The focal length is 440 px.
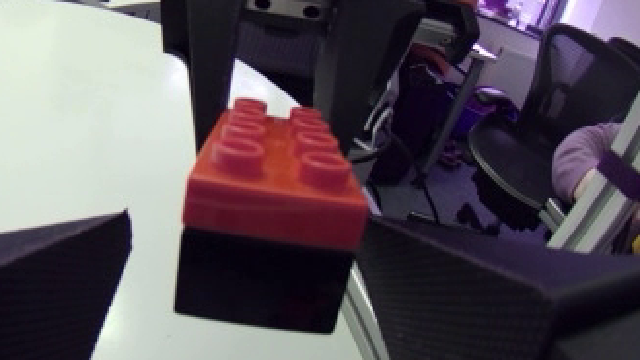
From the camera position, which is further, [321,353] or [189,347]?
[321,353]

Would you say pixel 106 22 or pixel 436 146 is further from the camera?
pixel 436 146

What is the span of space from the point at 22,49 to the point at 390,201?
1579 mm

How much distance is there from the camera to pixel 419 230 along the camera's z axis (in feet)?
0.32

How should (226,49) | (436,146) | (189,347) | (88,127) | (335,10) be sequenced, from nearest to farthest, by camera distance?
(226,49)
(335,10)
(189,347)
(88,127)
(436,146)

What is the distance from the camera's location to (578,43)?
1519mm

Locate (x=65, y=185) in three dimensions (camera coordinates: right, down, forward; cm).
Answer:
(-25.9, 1.4, 40.2)

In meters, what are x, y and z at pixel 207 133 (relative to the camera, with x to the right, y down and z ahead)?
(-0.032, -0.013, 0.122)

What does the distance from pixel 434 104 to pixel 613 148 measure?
1.77 metres

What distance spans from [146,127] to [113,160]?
0.293 ft

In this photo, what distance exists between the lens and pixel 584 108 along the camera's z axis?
1.52 m

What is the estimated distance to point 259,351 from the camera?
35.3 cm

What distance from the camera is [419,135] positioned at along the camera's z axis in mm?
2010

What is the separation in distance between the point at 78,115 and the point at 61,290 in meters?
0.51

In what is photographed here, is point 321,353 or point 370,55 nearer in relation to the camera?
point 370,55

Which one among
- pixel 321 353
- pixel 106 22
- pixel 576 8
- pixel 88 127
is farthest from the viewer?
pixel 576 8

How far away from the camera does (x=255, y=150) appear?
0.270 feet

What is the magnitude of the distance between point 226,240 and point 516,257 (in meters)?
0.05

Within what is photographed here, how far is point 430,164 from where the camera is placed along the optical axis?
2.10m

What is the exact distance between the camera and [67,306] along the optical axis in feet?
0.25

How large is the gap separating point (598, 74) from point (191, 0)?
1.80 meters

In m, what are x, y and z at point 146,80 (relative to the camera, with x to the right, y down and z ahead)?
(-0.268, -0.151, 0.636)

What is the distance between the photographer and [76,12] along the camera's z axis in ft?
2.47
